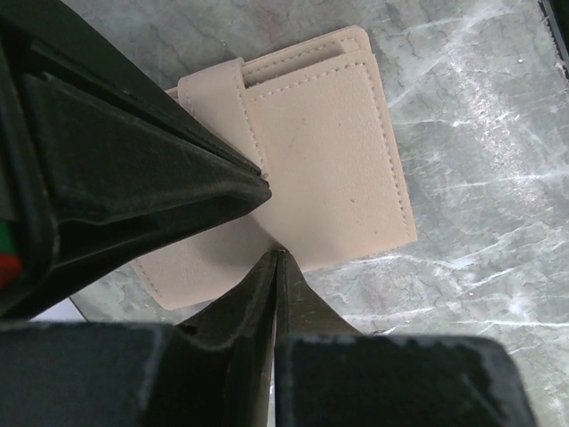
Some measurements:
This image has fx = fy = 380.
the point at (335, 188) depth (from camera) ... 0.13 metres
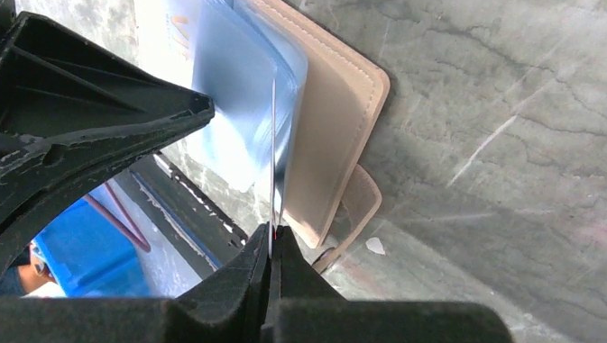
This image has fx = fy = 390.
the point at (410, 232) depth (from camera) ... 0.14 metres
